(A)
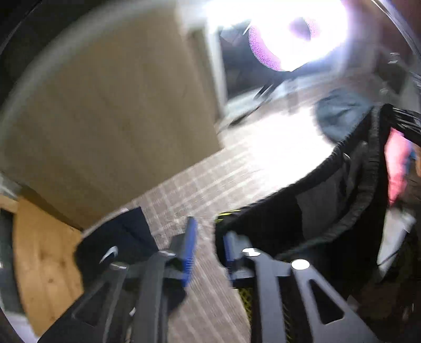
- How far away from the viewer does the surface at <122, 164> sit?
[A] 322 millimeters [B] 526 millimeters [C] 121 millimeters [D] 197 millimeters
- [A] 322 millimeters
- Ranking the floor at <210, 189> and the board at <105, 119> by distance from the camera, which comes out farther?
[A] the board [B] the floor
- [B] the floor
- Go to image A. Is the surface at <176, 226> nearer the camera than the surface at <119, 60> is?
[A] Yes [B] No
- [B] No
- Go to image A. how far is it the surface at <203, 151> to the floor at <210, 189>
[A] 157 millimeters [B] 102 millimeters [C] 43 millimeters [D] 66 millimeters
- [B] 102 millimeters
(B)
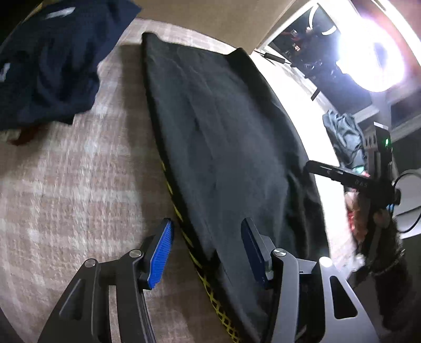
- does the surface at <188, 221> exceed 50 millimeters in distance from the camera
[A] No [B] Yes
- [B] Yes
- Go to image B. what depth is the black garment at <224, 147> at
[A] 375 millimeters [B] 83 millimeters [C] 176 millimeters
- [C] 176 millimeters
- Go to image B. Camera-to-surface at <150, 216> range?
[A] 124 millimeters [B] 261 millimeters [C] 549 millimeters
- [A] 124 millimeters
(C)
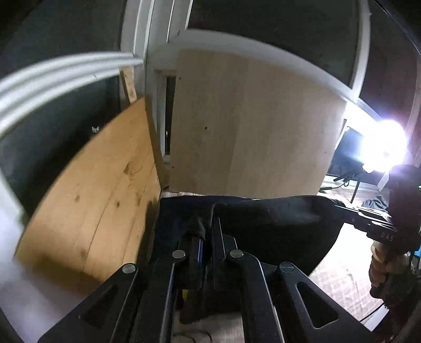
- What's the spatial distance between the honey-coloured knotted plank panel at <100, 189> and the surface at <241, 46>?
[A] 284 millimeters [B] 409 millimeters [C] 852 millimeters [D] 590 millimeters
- [B] 409 millimeters
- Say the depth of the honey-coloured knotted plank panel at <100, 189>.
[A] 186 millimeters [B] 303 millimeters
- [A] 186 millimeters
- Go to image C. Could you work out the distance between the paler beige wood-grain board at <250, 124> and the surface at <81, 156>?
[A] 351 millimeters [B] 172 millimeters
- [A] 351 millimeters
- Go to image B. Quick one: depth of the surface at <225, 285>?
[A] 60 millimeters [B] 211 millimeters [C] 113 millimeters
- [C] 113 millimeters
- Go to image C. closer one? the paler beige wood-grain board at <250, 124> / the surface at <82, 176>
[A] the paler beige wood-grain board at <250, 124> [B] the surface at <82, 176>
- [B] the surface at <82, 176>
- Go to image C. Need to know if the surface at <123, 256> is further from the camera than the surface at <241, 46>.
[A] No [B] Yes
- [A] No
